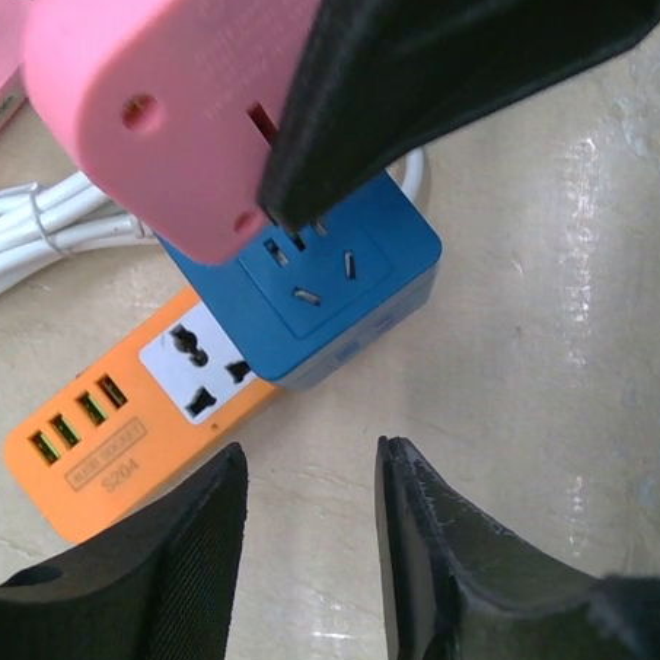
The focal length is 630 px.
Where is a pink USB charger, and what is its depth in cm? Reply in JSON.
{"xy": [156, 72], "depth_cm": 8.4}
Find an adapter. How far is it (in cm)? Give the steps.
Pixel: (319, 284)
Edges: (224, 329), (405, 197)
Apparent size = √((405 - 224)² + (329 - 197)²) = 224 px
Actual size ≈ 5.8 cm
Depth = focal length × actual size / apparent size = 630 × 5.8 / 224 = 16.3 cm
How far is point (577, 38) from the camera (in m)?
0.113
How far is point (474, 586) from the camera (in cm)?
7.0
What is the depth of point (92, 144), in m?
0.085
